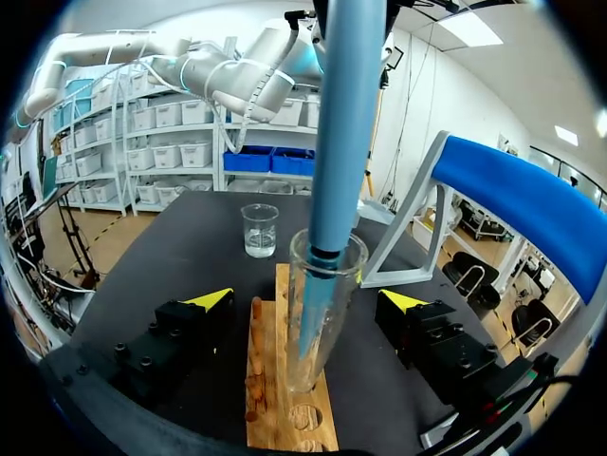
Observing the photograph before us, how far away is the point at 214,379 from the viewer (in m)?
0.15

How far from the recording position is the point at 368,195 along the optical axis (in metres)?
2.50

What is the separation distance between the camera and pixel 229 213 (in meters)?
0.50

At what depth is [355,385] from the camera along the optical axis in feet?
0.55

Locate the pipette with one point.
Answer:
(346,123)

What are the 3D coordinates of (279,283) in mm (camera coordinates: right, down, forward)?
(-29, 63, 198)

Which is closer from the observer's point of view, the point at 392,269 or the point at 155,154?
the point at 392,269

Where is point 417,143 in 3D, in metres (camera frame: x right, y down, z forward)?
(1.475, -1.047, 2.244)

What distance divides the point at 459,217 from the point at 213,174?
3169mm

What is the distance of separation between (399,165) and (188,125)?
8.120 ft

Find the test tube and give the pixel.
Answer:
(318,351)

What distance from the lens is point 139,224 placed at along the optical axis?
1.59 m

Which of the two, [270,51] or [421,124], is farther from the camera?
[421,124]

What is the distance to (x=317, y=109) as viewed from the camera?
144.5 centimetres

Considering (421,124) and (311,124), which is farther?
(421,124)

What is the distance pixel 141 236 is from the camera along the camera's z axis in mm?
345

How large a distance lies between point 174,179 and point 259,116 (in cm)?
211.6

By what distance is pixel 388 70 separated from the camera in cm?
127.0

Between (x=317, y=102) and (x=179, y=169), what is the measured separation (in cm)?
138.9
